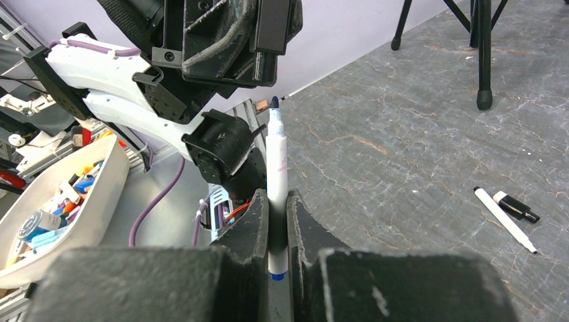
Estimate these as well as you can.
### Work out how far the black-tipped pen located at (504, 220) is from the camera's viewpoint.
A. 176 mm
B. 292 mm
B

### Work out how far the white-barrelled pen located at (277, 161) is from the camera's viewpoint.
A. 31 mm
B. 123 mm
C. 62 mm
B

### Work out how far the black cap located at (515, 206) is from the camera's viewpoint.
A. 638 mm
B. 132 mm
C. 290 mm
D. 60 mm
C

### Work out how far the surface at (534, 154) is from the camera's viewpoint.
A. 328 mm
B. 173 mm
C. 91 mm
A

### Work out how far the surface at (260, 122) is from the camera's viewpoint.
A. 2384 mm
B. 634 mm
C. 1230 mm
B

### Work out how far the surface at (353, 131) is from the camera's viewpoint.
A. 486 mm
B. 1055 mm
A

